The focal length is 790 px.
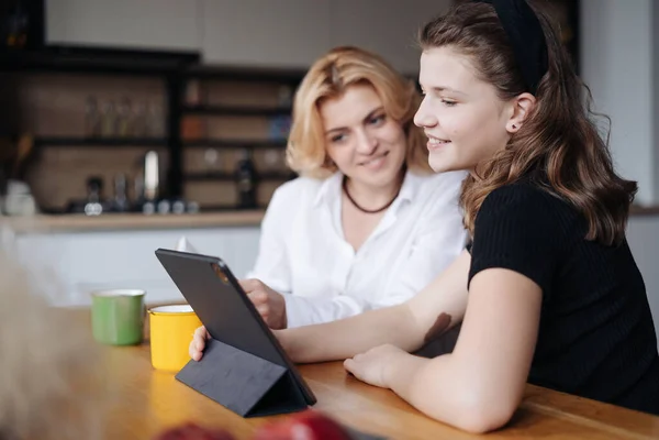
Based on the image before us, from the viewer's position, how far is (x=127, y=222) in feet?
10.0

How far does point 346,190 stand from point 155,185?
3.14 m

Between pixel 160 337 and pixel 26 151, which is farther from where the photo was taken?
pixel 26 151

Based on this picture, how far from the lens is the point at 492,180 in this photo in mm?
1159

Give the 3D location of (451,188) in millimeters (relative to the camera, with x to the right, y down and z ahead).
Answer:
(294, -75, 1891)

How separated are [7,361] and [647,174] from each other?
430 cm

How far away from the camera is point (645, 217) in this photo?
12.2ft

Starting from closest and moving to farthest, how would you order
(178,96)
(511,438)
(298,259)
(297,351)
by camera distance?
(511,438) < (297,351) < (298,259) < (178,96)

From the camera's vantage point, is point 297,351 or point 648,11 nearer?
point 297,351

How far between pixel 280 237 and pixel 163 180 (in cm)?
328

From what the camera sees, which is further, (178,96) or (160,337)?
(178,96)

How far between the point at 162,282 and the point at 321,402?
89.2 inches

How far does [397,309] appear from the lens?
4.62ft

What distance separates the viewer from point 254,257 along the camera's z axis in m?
3.24

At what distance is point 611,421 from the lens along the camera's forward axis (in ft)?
2.93

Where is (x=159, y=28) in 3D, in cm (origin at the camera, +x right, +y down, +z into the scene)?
(-98, -111, 457)

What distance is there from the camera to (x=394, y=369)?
1.05 m

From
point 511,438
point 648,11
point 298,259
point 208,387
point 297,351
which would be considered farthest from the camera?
point 648,11

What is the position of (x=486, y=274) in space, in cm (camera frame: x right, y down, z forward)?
(19, 7, 94)

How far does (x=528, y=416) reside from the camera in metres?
0.92

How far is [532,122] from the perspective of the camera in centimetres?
115

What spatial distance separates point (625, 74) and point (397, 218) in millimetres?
3066

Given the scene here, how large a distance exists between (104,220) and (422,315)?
193 centimetres
